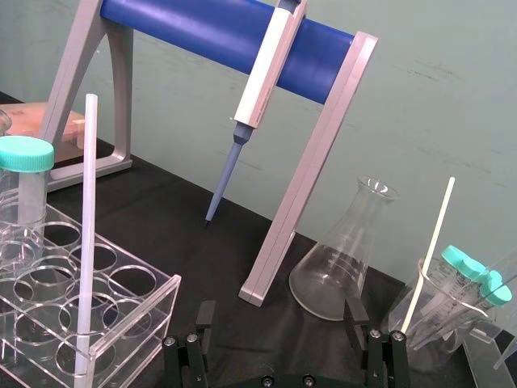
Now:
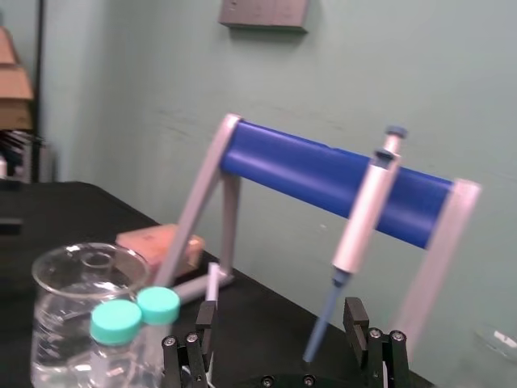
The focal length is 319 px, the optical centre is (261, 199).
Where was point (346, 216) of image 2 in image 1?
[248, 72]
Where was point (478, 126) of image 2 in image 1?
[382, 13]
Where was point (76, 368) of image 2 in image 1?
out of view
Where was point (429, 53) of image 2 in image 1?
out of view
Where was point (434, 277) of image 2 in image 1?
[329, 130]
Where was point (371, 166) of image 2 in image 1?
[276, 10]
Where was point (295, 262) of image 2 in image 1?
[202, 157]
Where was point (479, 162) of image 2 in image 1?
[378, 52]
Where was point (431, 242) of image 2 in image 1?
[329, 96]
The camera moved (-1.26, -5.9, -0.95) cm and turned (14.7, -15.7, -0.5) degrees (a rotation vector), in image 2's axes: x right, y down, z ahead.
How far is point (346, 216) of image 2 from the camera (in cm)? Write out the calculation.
Same point in image 1: (248, 72)
Lens distortion: small
Corrected for the turn = (248, 72) rotated by (-14.7, 15.7, 0.5) degrees = (336, 158)
Disparity in y = 158 - 216 = -58 px
Pixels from centre = 158 - 199 = -41 px
Depth = (focal length * move down - pixels from centre * move ahead) / disparity = (319 * (-5.9) - (-41) * (-0.95)) / (-58) = (-1882.1 - 38.95) / (-58) = -1921.05 / (-58) = 33.1 cm
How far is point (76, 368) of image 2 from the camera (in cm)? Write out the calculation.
Same point in image 1: out of view, so can't triangulate
Depth ≈ 24.7 cm
